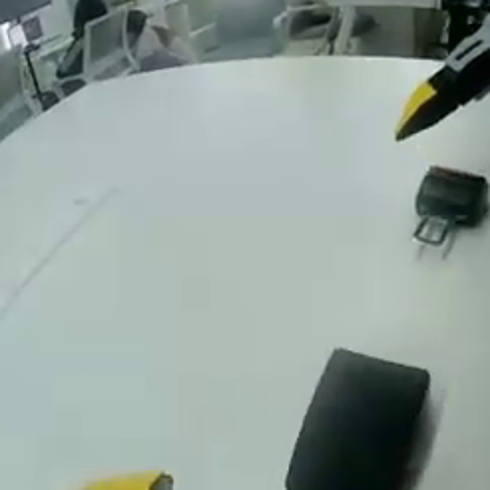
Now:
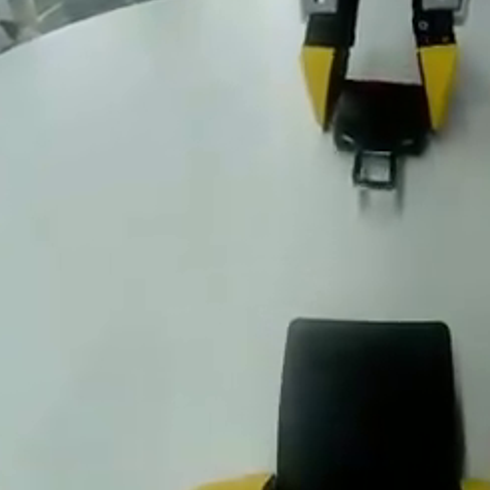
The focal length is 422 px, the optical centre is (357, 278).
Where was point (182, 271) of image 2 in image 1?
[274, 298]
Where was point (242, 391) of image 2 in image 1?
[290, 383]
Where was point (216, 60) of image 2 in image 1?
[338, 134]
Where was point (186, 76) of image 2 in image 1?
[312, 144]
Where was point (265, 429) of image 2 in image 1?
[297, 410]
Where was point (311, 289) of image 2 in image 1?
[357, 331]
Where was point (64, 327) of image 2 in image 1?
[182, 314]
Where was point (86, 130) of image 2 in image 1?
[225, 171]
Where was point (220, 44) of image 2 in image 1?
[345, 119]
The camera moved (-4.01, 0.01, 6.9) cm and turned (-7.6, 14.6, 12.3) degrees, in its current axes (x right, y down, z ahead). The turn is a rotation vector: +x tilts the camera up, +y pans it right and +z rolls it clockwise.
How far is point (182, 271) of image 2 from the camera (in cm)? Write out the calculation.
Same point in image 1: (274, 298)
Lens distortion: too large to triangulate
Estimated depth ≈ 17.7 cm
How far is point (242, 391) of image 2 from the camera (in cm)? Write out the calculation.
Same point in image 1: (290, 383)
Lens distortion: too large to triangulate
Estimated depth ≈ 14.4 cm
